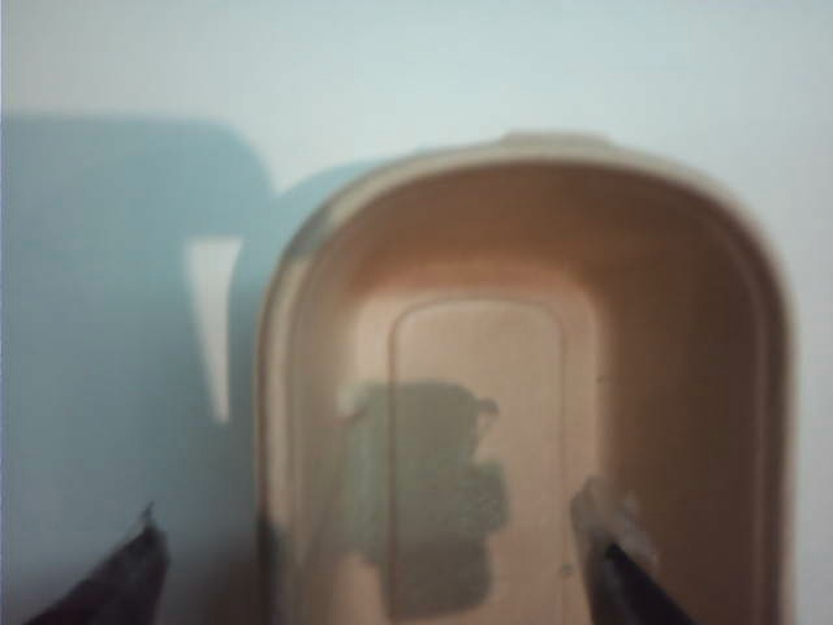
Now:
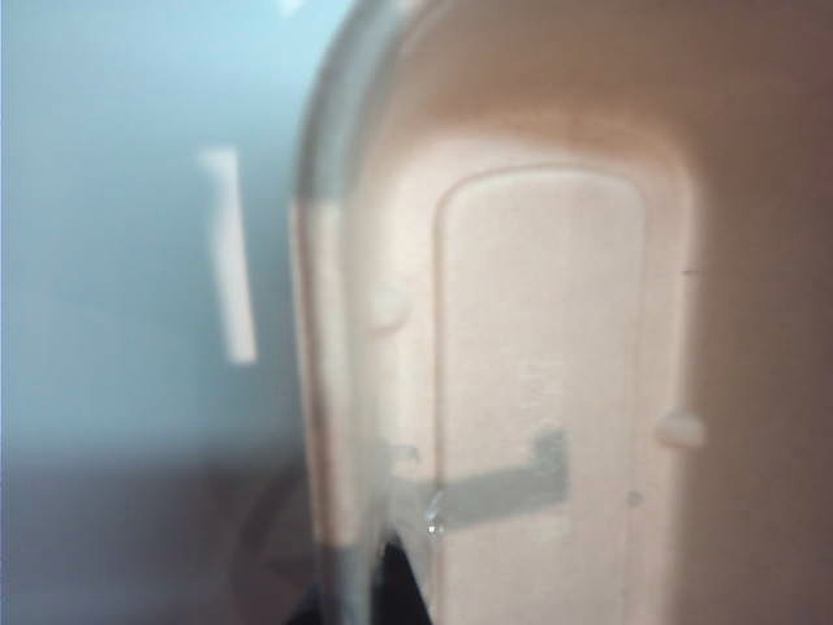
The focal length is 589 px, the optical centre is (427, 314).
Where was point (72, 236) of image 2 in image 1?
[77, 330]
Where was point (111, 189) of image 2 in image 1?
[102, 289]
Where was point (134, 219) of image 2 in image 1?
[123, 309]
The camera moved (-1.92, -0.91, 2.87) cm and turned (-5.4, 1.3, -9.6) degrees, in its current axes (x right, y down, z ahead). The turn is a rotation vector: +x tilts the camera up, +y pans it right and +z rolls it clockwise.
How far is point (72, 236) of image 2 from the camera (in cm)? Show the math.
Same point in image 1: (77, 330)
Lens distortion: small
Without the rotation = (77, 330) rotated by (5.4, -1.3, 9.6) degrees = (63, 213)
Disparity in y = 213 - 236 = -23 px
Pixels from centre = 213 - 314 = -101 px
Depth = (focal length * move down - pixels from centre * move ahead) / disparity = (589 * (-0.91) - (-101) * 2.87) / (-23) = (-535.99 - (-289.87)) / (-23) = -246.12 / (-23) = 10.7 cm
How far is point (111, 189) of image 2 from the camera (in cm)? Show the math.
Same point in image 1: (102, 289)
Lens distortion: small
Without the rotation = (102, 289) rotated by (5.4, -1.3, 9.6) degrees = (94, 176)
Disparity in x = 94 - 111 = -17 px
Pixels from centre = 94 - 427 = -333 px
Depth = (focal length * move right - pixels from centre * move ahead) / disparity = (589 * (-1.92) - (-333) * 2.87) / (-17) = (-1130.88 - (-955.71)) / (-17) = -175.17 / (-17) = 10.3 cm
